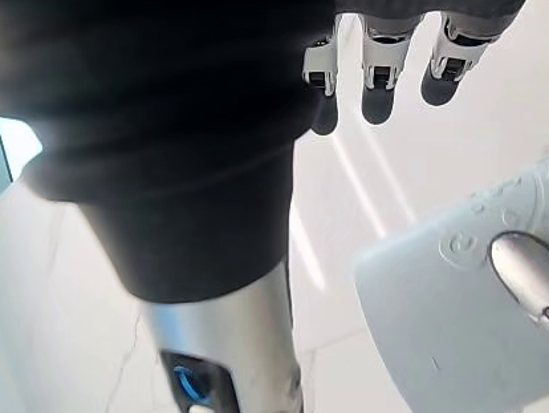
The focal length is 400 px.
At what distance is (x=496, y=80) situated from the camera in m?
0.591

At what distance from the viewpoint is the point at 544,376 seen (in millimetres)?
137

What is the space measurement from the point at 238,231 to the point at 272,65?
0.95 inches

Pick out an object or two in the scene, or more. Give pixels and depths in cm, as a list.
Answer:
- cup (442, 320): 15.2 cm

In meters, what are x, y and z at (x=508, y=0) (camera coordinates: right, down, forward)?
(0.049, -0.043, 0.078)

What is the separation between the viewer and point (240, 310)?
0.066 meters

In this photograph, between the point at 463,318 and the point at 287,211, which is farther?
the point at 463,318

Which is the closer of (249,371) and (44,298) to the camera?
(249,371)

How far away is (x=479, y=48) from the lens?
0.454 ft

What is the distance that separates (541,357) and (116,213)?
0.496ft

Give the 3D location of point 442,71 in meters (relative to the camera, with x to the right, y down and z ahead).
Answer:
(0.071, -0.057, 0.163)

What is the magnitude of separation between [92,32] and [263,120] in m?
0.022

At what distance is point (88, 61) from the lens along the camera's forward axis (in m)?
0.048

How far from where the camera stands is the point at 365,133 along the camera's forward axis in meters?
0.691

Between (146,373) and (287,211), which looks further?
(146,373)

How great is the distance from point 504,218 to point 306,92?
0.123 m

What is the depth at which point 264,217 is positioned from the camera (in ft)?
0.201

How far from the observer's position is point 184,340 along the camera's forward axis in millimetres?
66
